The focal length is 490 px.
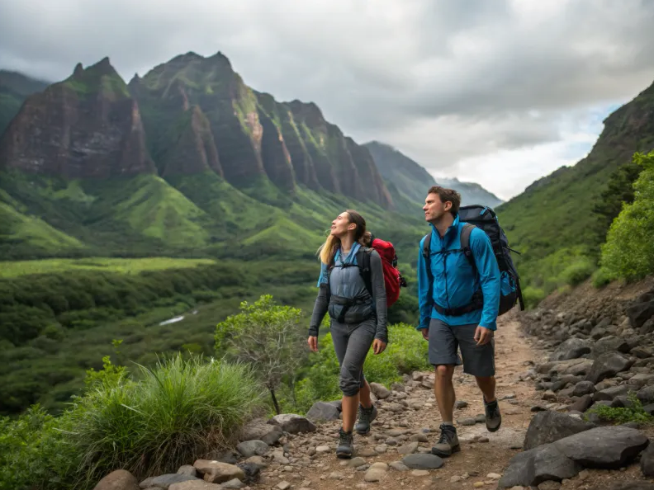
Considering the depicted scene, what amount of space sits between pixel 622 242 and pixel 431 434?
11045mm

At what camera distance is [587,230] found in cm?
3594

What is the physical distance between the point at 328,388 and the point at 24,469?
8346 mm

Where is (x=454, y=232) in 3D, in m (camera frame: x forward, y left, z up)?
(5.22, -1.36, 0.14)

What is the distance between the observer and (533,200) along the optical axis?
244 feet

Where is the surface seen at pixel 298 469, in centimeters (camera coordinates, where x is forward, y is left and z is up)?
(556, 32, -256)

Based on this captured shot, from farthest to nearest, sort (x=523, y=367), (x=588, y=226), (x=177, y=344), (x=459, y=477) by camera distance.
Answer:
1. (x=177, y=344)
2. (x=588, y=226)
3. (x=523, y=367)
4. (x=459, y=477)

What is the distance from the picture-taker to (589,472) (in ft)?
12.8

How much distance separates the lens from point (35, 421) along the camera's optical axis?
8.61m

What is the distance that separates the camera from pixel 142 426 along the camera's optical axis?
221 inches

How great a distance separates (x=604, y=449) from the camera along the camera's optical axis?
12.8 feet

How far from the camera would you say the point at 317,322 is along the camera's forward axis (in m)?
6.17

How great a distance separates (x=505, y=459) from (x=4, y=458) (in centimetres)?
611

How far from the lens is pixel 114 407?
5.63 metres

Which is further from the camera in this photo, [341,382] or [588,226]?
[588,226]

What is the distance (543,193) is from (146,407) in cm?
7891

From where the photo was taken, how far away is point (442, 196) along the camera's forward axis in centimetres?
531

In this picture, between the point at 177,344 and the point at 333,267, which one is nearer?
the point at 333,267

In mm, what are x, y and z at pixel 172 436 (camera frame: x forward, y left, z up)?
(5610, 1768, -2206)

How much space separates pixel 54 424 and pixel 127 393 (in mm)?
1300

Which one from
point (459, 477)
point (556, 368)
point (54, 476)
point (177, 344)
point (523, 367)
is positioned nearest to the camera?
point (459, 477)

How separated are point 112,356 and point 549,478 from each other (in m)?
75.7

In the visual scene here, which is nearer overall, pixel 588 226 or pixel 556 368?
pixel 556 368
